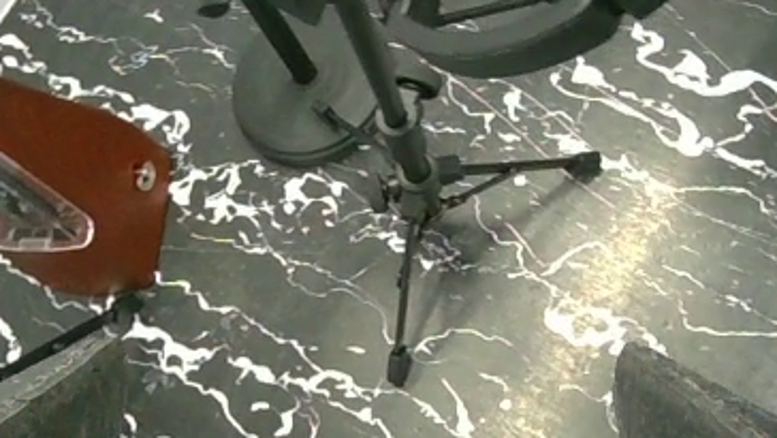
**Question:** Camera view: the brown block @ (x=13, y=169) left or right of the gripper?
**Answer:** That's left.

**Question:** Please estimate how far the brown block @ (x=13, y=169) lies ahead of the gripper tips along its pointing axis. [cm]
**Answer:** Around 24.9 cm forward.

